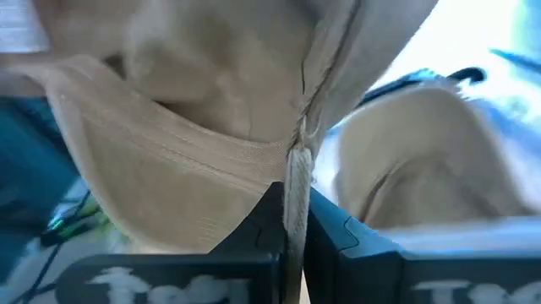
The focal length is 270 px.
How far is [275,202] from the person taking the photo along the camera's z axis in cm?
8.6

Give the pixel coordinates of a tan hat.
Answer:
[423, 169]

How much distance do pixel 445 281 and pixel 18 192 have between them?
815 mm

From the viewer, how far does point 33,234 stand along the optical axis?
659 millimetres

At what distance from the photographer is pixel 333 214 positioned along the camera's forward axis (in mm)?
76

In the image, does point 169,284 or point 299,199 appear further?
point 299,199

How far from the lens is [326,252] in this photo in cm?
6.5

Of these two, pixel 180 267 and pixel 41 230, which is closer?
pixel 180 267

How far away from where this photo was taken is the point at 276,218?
2.93 inches

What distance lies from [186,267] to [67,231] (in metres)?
0.85

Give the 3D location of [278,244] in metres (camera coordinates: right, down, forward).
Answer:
(0.002, 0.020, 0.061)

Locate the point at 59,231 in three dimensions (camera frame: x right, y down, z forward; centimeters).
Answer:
(-53.4, 20.1, 68.9)

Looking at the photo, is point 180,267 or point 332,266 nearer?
point 180,267

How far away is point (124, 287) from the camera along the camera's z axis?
0.04m

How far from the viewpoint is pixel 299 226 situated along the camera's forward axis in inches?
2.81

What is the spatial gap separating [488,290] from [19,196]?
2.702 feet

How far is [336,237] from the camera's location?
64mm
